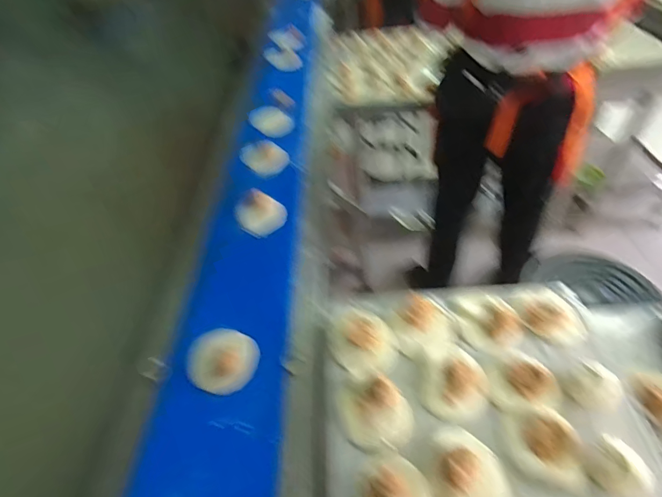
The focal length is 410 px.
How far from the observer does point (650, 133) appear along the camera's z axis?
185.1 cm

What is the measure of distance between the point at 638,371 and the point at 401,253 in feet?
3.855

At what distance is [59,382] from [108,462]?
0.147 metres

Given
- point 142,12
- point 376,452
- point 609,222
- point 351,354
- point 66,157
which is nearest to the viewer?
point 376,452

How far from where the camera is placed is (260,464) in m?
0.573

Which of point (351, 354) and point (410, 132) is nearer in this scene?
point (351, 354)

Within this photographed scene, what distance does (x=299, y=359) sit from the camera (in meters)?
0.651

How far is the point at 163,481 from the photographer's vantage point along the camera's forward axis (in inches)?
20.43

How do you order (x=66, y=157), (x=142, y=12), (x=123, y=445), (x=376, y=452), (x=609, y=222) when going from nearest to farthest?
(x=376, y=452) < (x=123, y=445) < (x=66, y=157) < (x=142, y=12) < (x=609, y=222)

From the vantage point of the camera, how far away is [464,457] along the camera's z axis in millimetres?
475

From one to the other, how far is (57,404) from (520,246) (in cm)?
151.4

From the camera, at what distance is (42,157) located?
0.790m

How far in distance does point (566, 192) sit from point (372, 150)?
982 millimetres

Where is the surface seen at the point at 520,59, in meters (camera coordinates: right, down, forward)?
(0.429, -0.425, 0.920)

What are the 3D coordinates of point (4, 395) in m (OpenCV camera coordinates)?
(-0.427, 0.192, 0.532)

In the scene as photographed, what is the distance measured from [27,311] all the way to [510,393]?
28.50 inches

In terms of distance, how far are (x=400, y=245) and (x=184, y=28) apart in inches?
46.85

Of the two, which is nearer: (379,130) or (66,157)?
(66,157)

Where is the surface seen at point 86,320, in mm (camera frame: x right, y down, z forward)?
(-425, 125, 707)

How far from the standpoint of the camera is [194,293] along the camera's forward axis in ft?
2.962

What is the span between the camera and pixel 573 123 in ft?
3.824

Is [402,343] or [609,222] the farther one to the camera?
[609,222]

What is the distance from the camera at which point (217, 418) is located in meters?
0.582
